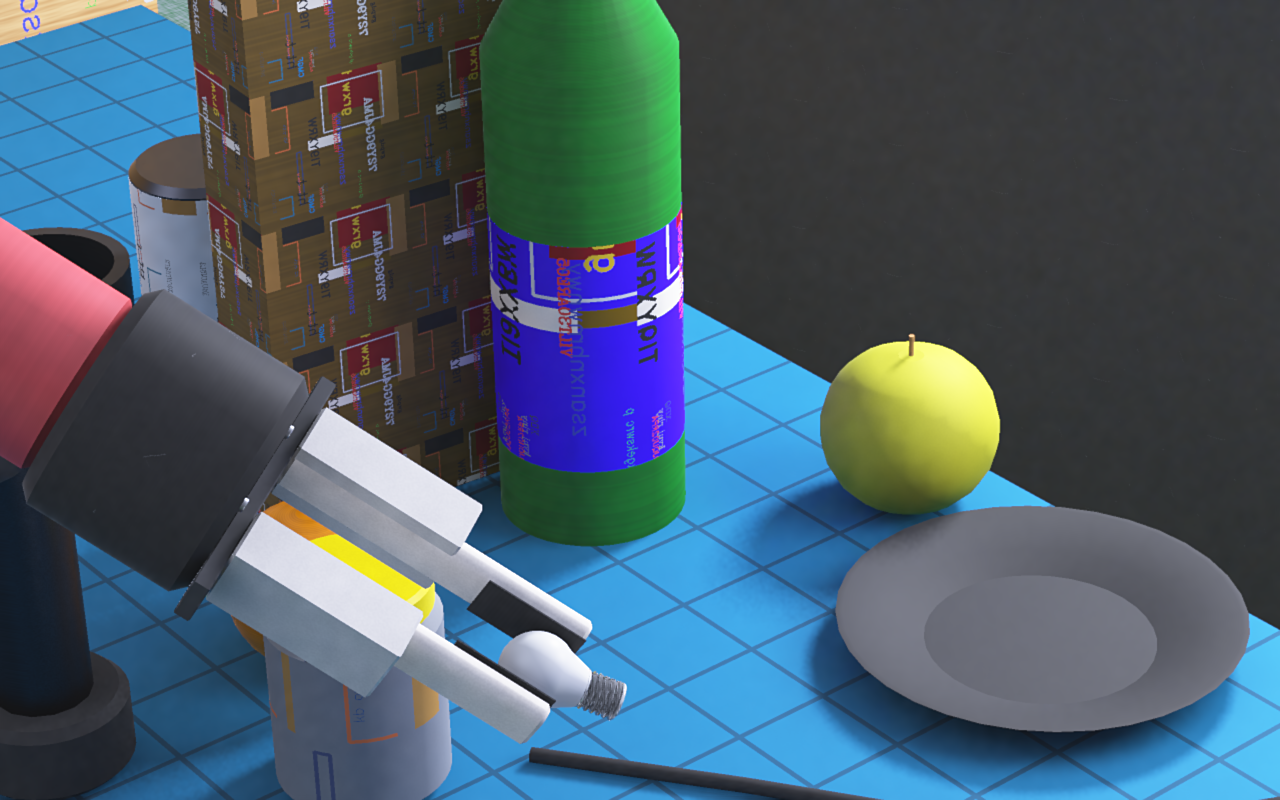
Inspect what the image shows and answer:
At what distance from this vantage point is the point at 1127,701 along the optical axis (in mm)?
1321

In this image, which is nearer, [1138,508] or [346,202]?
[346,202]

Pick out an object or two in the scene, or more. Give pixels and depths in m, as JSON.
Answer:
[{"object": "bulb", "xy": [562, 674], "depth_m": 1.035}]

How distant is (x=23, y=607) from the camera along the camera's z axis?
125.9 centimetres

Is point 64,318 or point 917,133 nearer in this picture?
point 64,318

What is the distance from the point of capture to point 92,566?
1451 millimetres

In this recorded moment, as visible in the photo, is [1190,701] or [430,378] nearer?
[1190,701]

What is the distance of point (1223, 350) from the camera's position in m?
1.742

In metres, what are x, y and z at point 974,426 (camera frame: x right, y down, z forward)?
(0.153, 0.012, 1.439)

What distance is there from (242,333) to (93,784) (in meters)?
0.240

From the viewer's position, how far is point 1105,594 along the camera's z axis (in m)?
1.406

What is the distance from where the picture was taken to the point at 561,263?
1.387 metres

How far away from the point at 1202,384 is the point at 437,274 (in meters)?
0.520

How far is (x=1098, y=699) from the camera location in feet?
4.372

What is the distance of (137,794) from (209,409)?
34.9cm

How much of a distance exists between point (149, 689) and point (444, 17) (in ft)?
1.058

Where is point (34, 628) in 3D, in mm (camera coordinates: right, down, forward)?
(-244, 92, 1265)

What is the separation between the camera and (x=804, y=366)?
6.754ft
